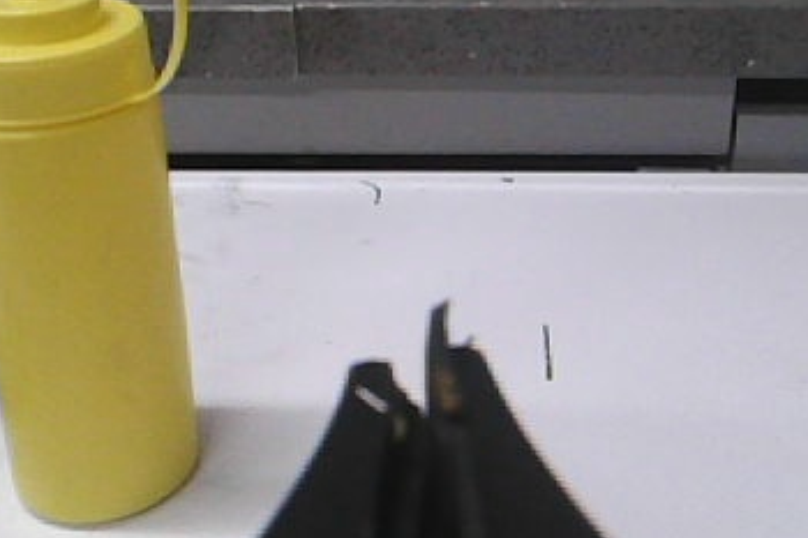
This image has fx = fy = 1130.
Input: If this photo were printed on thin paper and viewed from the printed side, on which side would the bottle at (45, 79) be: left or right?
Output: left
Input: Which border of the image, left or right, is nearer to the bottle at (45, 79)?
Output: left
